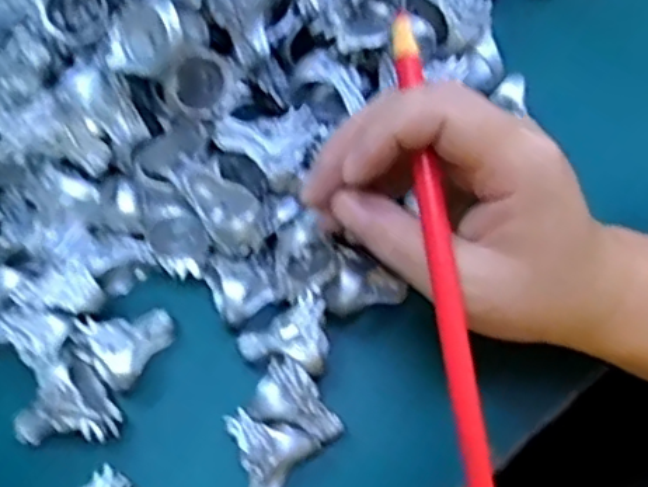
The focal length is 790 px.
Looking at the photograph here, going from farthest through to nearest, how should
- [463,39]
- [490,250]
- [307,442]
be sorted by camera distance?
[463,39]
[307,442]
[490,250]

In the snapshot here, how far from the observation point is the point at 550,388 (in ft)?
1.078

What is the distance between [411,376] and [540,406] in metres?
0.055

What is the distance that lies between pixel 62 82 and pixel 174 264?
0.084 meters

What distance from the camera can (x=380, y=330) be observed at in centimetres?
33.5

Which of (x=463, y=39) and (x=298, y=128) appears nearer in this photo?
(x=298, y=128)

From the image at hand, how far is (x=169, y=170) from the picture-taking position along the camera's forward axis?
1.097ft

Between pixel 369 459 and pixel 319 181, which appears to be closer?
pixel 319 181

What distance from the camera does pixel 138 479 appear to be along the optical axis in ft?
1.029

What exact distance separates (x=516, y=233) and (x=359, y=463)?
122 mm

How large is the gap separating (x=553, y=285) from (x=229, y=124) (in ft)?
0.449

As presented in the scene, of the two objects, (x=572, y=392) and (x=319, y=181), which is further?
(x=572, y=392)

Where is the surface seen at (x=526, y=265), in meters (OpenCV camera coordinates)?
(0.067, 0.007, 0.261)

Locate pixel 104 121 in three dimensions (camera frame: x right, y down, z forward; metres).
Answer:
(-0.087, -0.048, 0.314)

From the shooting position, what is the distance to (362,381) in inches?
12.99

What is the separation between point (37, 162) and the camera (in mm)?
322

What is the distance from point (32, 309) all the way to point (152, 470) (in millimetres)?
80

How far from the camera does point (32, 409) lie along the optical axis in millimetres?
308

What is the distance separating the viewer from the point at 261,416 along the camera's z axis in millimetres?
305

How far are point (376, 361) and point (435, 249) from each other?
8.7 cm

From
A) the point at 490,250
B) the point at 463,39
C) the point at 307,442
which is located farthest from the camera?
the point at 463,39

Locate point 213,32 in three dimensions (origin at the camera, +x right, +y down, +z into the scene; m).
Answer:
(-0.043, -0.081, 0.310)

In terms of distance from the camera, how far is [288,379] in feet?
1.011
